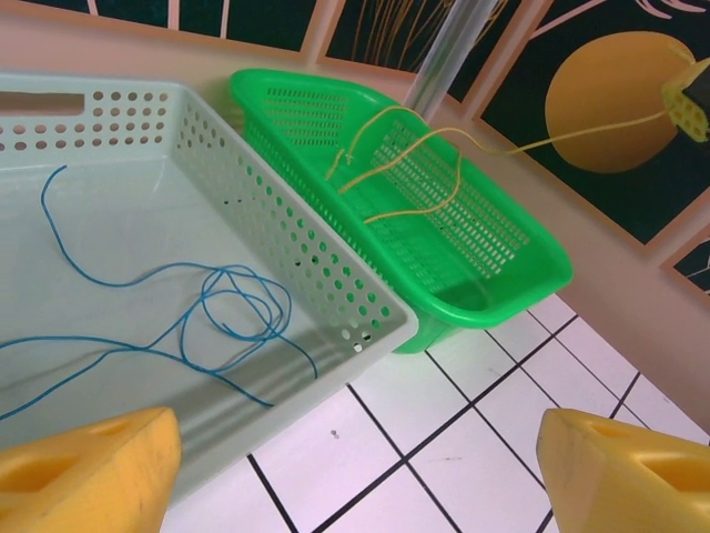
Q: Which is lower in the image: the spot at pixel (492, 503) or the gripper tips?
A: the spot at pixel (492, 503)
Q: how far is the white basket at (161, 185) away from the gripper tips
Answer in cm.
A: 39.8
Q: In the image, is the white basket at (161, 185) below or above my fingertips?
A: above
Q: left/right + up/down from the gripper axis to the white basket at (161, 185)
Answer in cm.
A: 19.0 to the left / 4.5 down
